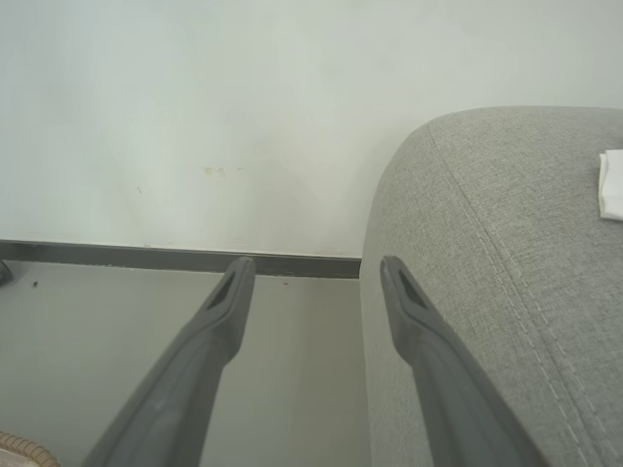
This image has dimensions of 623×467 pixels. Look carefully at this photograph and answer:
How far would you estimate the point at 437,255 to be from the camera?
7.74 inches

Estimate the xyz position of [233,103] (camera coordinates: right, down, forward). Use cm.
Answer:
(-10.0, -16.8, 42.9)

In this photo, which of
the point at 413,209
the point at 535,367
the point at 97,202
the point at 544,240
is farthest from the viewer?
the point at 97,202

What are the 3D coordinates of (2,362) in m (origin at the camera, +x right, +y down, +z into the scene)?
(-0.468, 0.195, 0.468)

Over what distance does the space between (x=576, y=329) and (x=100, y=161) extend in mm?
593

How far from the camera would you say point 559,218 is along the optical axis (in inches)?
6.16

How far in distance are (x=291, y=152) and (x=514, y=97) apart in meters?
0.291

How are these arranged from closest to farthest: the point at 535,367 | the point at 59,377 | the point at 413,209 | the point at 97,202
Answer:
1. the point at 535,367
2. the point at 413,209
3. the point at 59,377
4. the point at 97,202

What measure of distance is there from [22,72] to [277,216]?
0.387m

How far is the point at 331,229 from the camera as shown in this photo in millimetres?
528

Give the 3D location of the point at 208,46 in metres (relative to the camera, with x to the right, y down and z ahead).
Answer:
(-0.120, -0.220, 0.393)

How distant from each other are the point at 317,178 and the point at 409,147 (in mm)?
175

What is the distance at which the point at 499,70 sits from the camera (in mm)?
364

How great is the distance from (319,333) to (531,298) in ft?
1.328

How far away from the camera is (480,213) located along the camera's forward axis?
18.6 cm

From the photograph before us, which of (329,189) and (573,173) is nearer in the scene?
(573,173)

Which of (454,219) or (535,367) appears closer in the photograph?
(535,367)

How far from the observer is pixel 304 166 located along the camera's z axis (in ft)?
1.533

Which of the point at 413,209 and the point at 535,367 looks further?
the point at 413,209

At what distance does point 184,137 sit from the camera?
464 mm

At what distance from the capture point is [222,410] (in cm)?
41.2

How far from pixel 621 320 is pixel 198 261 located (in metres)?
0.591

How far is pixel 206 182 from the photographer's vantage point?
503 mm
